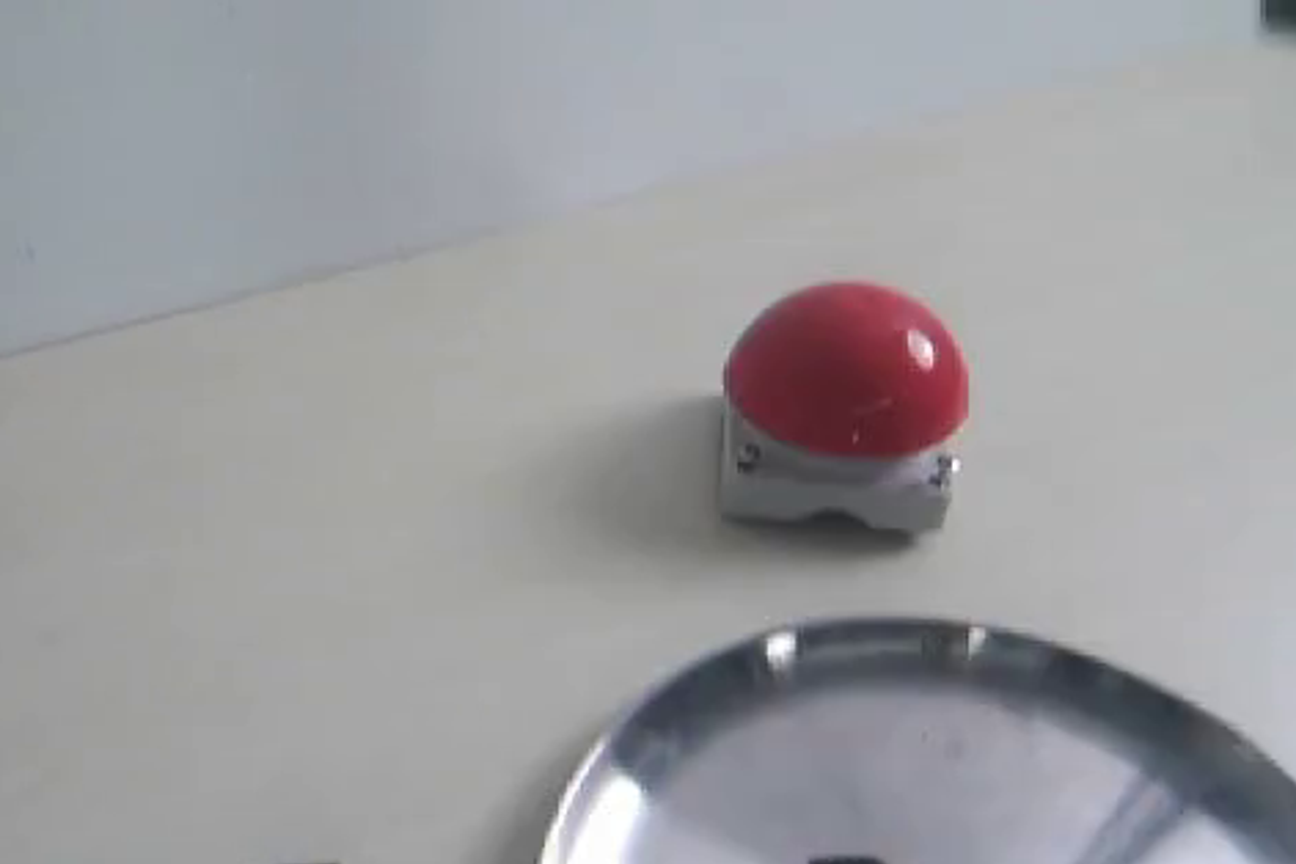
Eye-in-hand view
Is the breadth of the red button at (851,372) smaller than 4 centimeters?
no
